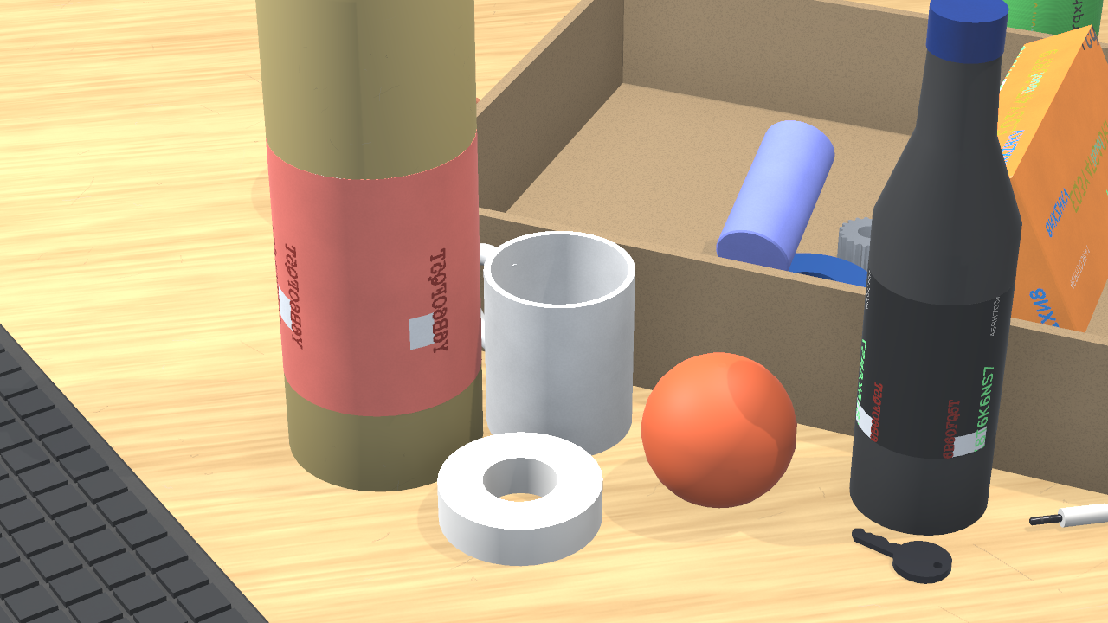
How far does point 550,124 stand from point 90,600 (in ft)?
1.434

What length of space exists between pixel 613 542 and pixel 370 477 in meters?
0.111

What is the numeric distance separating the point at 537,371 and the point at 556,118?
11.17 inches

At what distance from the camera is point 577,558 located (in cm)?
94.6

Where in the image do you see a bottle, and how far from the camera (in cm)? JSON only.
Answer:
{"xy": [939, 292], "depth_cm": 89.6}

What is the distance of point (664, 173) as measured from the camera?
4.036 feet

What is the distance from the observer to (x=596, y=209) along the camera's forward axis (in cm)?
119.6

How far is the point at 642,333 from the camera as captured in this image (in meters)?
1.041

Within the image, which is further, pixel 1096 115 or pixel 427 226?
pixel 1096 115

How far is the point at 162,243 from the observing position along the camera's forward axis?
1172 millimetres

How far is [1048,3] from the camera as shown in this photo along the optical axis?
3.968ft

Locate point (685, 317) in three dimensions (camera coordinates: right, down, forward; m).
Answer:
(0.060, 0.003, 1.026)

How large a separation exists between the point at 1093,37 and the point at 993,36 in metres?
0.327

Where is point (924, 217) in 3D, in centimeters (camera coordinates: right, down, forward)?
(14.6, -3.7, 88.7)

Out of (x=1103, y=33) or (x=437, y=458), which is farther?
(x=1103, y=33)

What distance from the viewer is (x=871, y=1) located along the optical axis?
4.702 feet

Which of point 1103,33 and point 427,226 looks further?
point 1103,33

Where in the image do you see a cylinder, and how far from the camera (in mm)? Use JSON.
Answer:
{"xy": [777, 196], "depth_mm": 1082}

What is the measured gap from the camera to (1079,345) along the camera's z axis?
0.953 m
